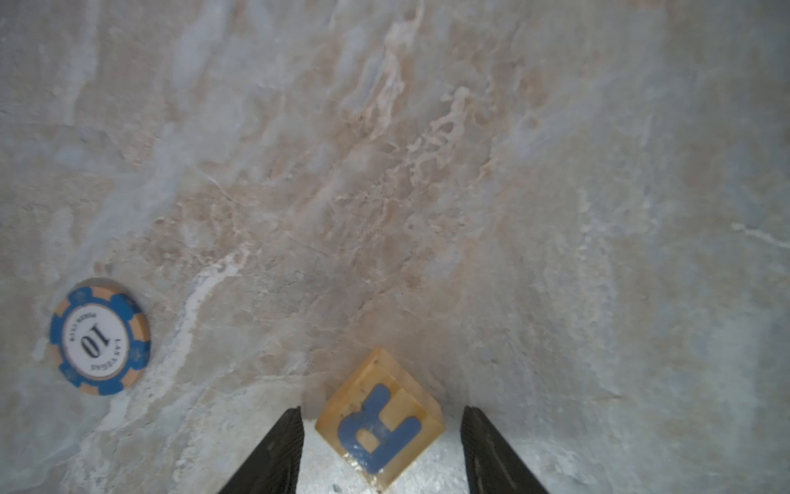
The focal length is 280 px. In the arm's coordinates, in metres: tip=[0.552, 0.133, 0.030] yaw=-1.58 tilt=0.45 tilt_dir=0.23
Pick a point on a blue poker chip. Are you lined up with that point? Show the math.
Blue poker chip: at (100, 336)
Spot straight below the gripper: (377, 425)
Error right in the picture: about -0.108 m
Error up in the picture: about 0.026 m
Picture right, in the arm's axes = (cos(yaw), sin(yaw)) = (cos(-1.58), sin(-1.58)) = (-0.009, -1.000)
Picture up, in the arm's axes = (-sin(yaw), cos(yaw)) = (1.000, -0.009)
Move = error right * picture right + error up * picture up = -0.108 * (-0.009, -1.000) + 0.026 * (1.000, -0.009) = (0.027, 0.108) m
Goal = tip + move = (0.552, 0.133) + (0.027, 0.108) = (0.579, 0.241) m
Distance to move = sqrt(0.027^2 + 0.108^2) = 0.111 m
Lined up (within 0.02 m)? 0.111 >= 0.02, so no
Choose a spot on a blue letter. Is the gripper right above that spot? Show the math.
Blue letter: at (379, 427)
Spot straight below the gripper: (377, 425)
Error right in the picture: about 0.002 m
Error up in the picture: about 0.004 m
Picture right, in the arm's axes = (cos(yaw), sin(yaw)) = (cos(-1.58), sin(-1.58)) = (-0.009, -1.000)
Picture up, in the arm's axes = (-sin(yaw), cos(yaw)) = (1.000, -0.009)
Move = error right * picture right + error up * picture up = 0.002 * (-0.009, -1.000) + 0.004 * (1.000, -0.009) = (0.004, -0.002) m
Goal = tip + move = (0.552, 0.133) + (0.004, -0.002) = (0.556, 0.131) m
Distance to move = sqrt(0.004^2 + (-0.002)^2) = 0.004 m
Lined up (within 0.02 m)? 0.004 < 0.02, so yes
